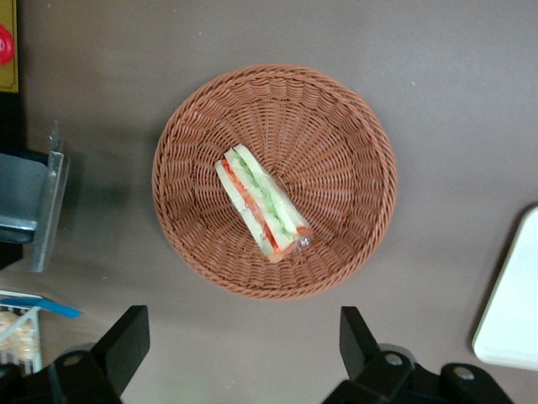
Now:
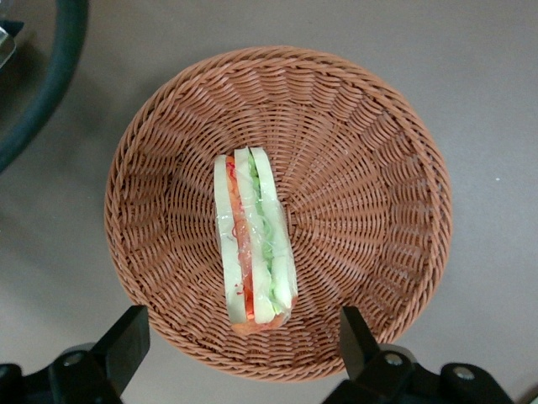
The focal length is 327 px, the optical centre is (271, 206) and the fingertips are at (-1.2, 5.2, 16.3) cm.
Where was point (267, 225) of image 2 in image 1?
[264, 191]
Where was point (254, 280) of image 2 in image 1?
[269, 227]
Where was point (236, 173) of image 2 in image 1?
[232, 168]
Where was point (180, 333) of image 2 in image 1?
[232, 282]
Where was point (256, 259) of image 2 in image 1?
[265, 214]
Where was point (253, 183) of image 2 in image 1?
[244, 170]
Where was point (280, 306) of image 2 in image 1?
[291, 234]
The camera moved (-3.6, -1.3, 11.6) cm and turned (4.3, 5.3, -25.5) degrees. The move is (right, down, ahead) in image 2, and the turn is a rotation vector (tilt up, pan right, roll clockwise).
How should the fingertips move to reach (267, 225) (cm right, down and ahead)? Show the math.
Same point in image 1: (264, 191)
Lens distortion: small
Corrected for the turn = (264, 191) rotated by (-4.3, -5.3, 25.5) degrees = (236, 207)
Disparity in x = 236 - 267 = -31 px
Pixels from centre = 236 - 271 = -35 px
Depth = (focal length × move right - pixels from centre × move ahead) / disparity = (327 × (-3.6) - (-35) × 11.6) / (-31) = (-1177.2 - (-406)) / (-31) = -771.2 / (-31) = 24.9 cm
Right of the camera = (x - centre x) × depth / focal length = (267 - 271) × 24.9 / 327 = -0.3 cm
Down from the camera = (y - centre y) × depth / focal length = (225 - 206) × 24.9 / 327 = 1.4 cm
Offset = (right, down, depth) - fingertips = (-0.3, 1.4, 24.9) - (-1.2, 5.2, 16.3) = (0.9, -3.8, 8.6) cm
Between the fingers? no
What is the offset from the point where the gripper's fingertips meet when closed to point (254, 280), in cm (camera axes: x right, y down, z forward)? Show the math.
Same point in image 1: (269, 227)
Lens distortion: small
Corrected for the turn = (269, 227) rotated by (-4.3, -5.3, 25.5) degrees = (225, 242)
Disparity in y = 242 - 280 = -38 px
Pixels from centre = 242 - 206 = 36 px
Depth = (focal length × move down - pixels from centre × move ahead) / disparity = (327 × (-1.3) - 36 × 11.6) / (-38) = (-425.1 - 417.6) / (-38) = -842.7 / (-38) = 22.2 cm
Right of the camera = (x - centre x) × depth / focal length = (254 - 271) × 22.2 / 327 = -1.2 cm
Down from the camera = (y - centre y) × depth / focal length = (280 - 206) × 22.2 / 327 = 5.0 cm
Offset = (right, down, depth) - fingertips = (-1.2, 5.0, 22.2) - (-1.2, 5.2, 16.3) = (0.0, -0.2, 5.9) cm
Between the fingers? no
